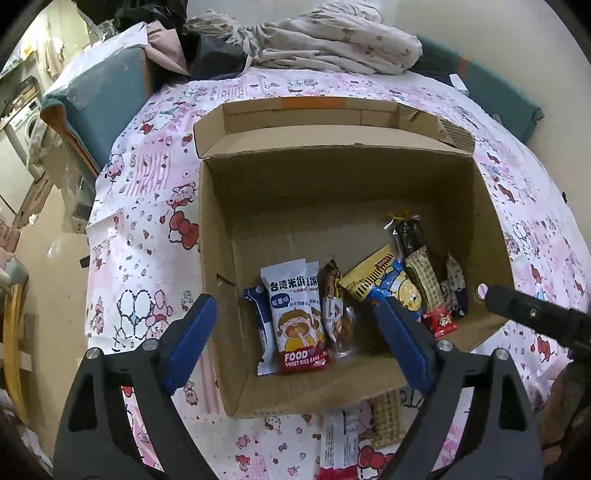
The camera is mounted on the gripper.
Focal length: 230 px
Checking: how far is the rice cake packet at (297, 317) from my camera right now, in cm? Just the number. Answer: 19.3
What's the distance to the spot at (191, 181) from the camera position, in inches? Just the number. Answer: 13.0
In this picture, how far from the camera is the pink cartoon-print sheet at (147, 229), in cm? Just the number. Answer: 27.0
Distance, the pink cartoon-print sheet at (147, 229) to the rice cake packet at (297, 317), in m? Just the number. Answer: 0.238
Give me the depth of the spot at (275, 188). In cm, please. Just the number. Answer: 21.1
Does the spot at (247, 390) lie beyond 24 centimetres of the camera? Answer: No.
